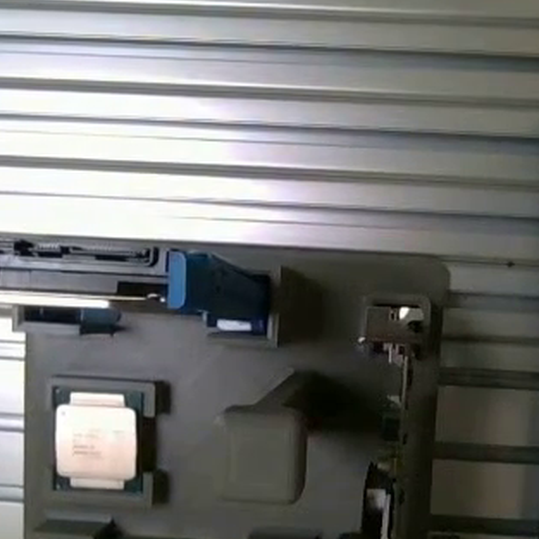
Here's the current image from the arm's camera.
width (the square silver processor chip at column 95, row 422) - 4.2 cm.
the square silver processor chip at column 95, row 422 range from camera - 34.2 cm.
